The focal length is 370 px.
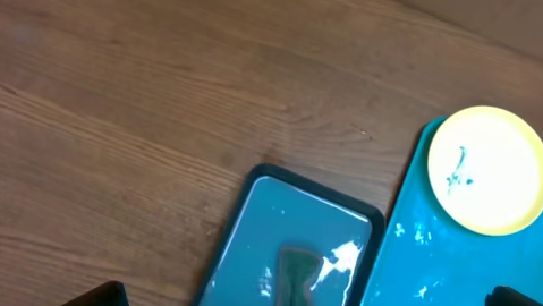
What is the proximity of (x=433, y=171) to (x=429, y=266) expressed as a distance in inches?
5.20

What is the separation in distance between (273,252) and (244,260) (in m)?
0.038

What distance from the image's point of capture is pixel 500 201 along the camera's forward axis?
497mm

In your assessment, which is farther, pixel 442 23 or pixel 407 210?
pixel 442 23

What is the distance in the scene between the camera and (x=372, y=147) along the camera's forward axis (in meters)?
0.526

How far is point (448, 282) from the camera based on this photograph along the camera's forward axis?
466 mm

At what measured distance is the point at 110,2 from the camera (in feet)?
1.903

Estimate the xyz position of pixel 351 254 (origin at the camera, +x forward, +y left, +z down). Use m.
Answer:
(0.469, -0.106, 0.133)

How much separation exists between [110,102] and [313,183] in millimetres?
298

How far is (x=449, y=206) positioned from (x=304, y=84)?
27.3 centimetres

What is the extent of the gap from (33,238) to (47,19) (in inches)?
12.24

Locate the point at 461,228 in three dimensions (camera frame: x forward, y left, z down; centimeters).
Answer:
(49.1, -26.9, 10.6)

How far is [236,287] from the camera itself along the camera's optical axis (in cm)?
45.2

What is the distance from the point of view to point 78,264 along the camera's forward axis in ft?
1.509

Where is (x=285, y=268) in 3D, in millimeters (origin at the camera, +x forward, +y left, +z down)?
(458, -18, 145)

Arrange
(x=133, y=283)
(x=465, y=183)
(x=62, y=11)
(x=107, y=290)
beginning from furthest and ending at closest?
(x=62, y=11) > (x=465, y=183) > (x=133, y=283) > (x=107, y=290)

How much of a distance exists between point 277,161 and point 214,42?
0.675ft

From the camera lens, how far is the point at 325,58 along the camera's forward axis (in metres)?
0.570

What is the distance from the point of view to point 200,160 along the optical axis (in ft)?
1.669

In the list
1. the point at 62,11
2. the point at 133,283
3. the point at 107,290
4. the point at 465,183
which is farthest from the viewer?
the point at 62,11

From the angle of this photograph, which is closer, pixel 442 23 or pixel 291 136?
pixel 291 136

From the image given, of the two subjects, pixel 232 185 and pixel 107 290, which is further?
pixel 232 185

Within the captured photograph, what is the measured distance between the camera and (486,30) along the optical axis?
589 millimetres
